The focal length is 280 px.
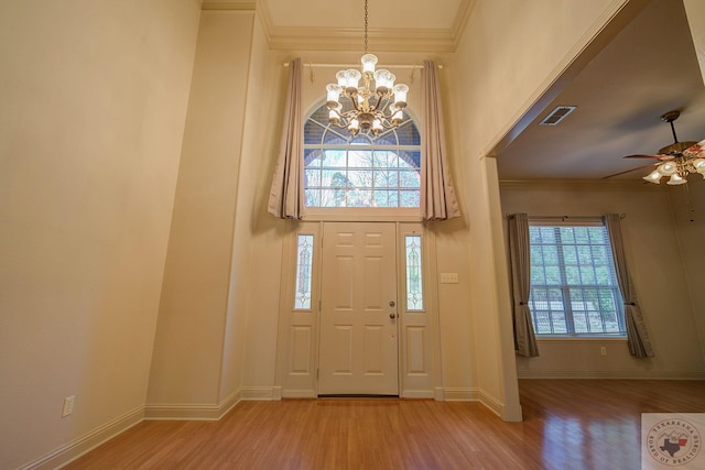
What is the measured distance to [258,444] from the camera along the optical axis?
218 cm

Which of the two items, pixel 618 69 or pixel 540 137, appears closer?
pixel 618 69

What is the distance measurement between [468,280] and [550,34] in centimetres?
244

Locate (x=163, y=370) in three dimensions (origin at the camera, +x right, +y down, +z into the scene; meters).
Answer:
(-1.78, 1.28, 2.64)

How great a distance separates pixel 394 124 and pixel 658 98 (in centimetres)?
290

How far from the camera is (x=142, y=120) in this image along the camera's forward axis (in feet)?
8.13

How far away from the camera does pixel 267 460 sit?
1.95 m

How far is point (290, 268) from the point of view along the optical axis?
3463 mm

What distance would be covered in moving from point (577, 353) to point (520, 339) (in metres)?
0.97

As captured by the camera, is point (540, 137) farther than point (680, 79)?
Yes

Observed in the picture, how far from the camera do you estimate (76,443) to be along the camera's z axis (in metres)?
1.93

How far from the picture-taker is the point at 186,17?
3.13 metres

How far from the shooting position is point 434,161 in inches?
139

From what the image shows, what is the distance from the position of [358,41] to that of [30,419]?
496 cm

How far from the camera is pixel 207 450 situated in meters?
2.08

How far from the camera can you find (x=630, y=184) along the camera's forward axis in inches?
194

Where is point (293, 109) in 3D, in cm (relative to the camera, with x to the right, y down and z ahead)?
(-78, -166, 370)

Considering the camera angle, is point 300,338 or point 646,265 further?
point 646,265

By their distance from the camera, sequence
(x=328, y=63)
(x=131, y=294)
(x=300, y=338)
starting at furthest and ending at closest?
(x=328, y=63)
(x=300, y=338)
(x=131, y=294)

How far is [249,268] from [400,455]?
2.39 metres

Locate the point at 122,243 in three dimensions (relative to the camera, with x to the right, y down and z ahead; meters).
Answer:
(-1.88, 0.07, 2.30)

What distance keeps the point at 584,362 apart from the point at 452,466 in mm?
3930

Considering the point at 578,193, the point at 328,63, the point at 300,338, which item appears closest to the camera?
the point at 300,338
